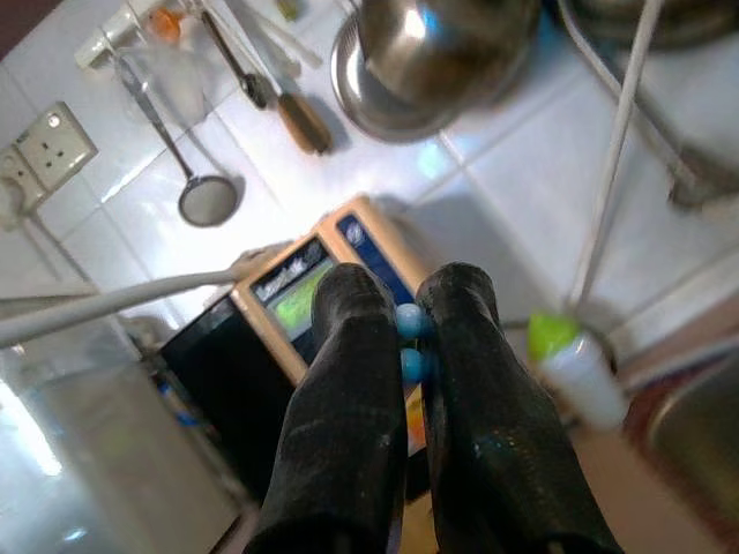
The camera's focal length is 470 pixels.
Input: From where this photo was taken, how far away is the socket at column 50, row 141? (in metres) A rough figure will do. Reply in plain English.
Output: Looking through the camera, the socket at column 50, row 141 is about 0.59 metres away.
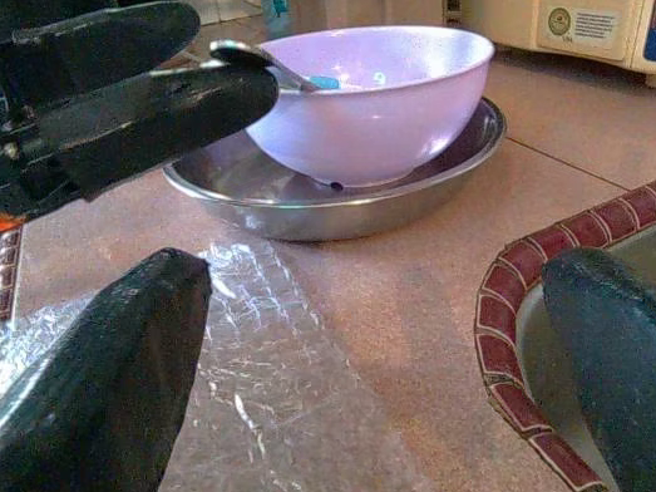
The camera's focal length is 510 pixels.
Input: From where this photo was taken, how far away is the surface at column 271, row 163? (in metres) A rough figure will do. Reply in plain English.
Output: Looking through the camera, the surface at column 271, row 163 is about 0.30 metres away.
